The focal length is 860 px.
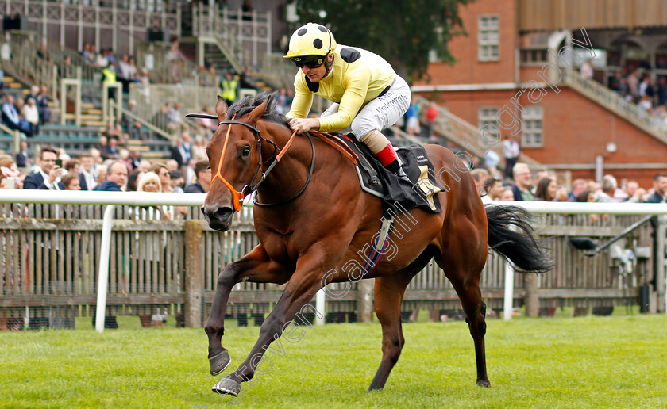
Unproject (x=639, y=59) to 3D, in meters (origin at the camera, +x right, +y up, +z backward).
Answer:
(12.43, 5.92, -34.78)

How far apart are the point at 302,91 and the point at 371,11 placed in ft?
65.7

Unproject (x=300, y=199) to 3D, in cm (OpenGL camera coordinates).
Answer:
(-18, 3, -475)

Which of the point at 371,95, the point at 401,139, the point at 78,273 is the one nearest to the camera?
the point at 371,95

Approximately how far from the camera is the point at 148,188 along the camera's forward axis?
8258mm

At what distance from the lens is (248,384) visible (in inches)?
207

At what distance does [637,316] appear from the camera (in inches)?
372

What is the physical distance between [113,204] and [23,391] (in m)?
2.76

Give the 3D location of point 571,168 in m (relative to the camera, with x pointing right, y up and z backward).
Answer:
(8.41, 1.28, -30.30)

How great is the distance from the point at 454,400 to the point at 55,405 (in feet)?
7.29

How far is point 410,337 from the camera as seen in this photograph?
301 inches

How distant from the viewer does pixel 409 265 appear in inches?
233

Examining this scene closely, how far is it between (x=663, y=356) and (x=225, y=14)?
20.5 m

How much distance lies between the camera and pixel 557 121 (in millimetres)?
30359

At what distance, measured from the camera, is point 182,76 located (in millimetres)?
21750

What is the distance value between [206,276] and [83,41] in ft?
52.3

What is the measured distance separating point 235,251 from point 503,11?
24.8m

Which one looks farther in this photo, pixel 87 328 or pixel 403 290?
pixel 87 328

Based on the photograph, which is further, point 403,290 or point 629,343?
point 629,343

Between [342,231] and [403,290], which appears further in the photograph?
[403,290]

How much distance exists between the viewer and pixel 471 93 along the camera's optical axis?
31.6 m

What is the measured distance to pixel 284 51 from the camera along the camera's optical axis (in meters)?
25.9

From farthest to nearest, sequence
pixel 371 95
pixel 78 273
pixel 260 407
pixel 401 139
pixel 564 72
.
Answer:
pixel 564 72 > pixel 401 139 > pixel 78 273 > pixel 371 95 > pixel 260 407
